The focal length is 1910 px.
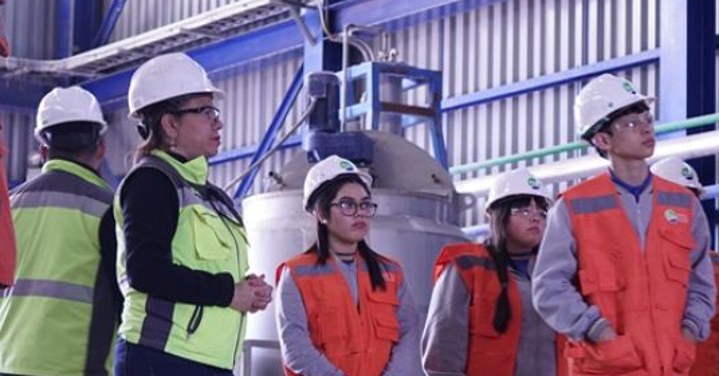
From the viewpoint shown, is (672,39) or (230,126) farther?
(230,126)

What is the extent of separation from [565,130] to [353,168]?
12.7 meters

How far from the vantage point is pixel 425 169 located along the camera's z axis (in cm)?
1301

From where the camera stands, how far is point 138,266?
5.70 m

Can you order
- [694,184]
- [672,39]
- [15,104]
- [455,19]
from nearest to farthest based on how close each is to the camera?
1. [694,184]
2. [672,39]
3. [455,19]
4. [15,104]

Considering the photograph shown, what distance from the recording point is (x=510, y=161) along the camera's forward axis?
65.4 feet

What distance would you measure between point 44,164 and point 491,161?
1219cm

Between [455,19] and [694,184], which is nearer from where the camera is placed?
[694,184]

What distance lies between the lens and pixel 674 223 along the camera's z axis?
636 cm

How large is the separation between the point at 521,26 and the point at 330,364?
13795 millimetres

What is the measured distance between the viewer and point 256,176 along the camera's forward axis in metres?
24.2

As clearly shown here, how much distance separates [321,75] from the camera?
13018mm

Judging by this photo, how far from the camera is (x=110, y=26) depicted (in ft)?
87.6

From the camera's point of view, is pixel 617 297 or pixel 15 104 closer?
pixel 617 297

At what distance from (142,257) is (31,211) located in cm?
108

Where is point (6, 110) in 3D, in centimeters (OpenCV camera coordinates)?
(-491, -107, 2722)

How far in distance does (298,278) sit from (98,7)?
20.6 metres

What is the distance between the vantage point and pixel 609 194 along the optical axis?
6361mm

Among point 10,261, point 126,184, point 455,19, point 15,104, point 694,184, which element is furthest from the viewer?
point 15,104

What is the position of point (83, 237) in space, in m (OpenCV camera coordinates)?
(-0.93, 0.17, 6.60)

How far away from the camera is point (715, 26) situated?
1809cm

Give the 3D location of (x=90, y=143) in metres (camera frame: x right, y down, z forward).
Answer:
(-0.96, -0.16, 6.98)

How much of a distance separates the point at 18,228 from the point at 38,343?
429 millimetres
